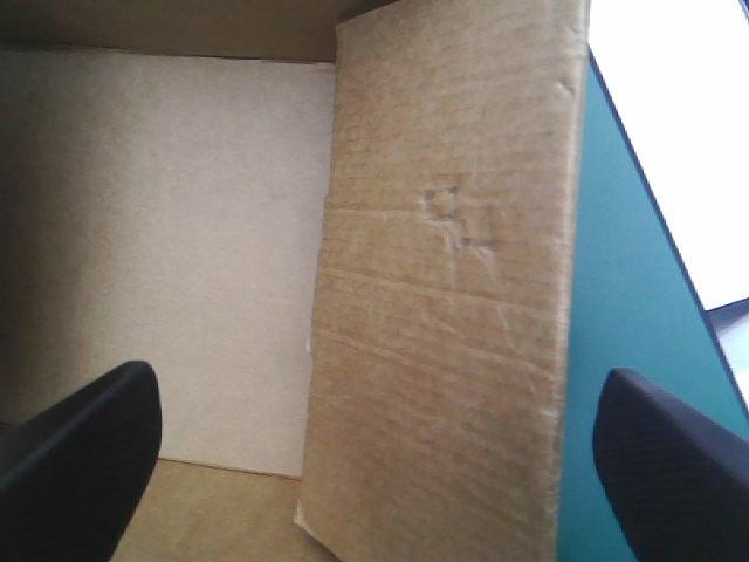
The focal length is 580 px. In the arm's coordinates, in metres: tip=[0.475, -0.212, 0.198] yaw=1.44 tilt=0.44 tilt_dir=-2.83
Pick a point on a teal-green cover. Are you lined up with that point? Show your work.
Teal-green cover: at (638, 316)
Going straight down, the gripper lands at: (404, 374)
Gap right in the picture ~ 0.069 m
Gap up in the picture ~ 0.017 m
Picture right, in the arm's axes = (cos(yaw), sin(yaw)) = (cos(1.44), sin(1.44)) = (0.130, 0.991)
Picture up, in the arm's axes = (-sin(yaw), cos(yaw)) = (-0.991, 0.130)
Move = gap right * picture right + gap up * picture up = 0.069 * (0.130, 0.991) + 0.017 * (-0.991, 0.130) = (-0.008, 0.071) m
Target = tip + move = (0.475, -0.212) + (-0.008, 0.071) = (0.467, -0.141) m
Length of the move = sqrt((-0.008)**2 + 0.071**2) = 0.071 m
Lined up (within 0.02 m)? 0.071 >= 0.02, so no
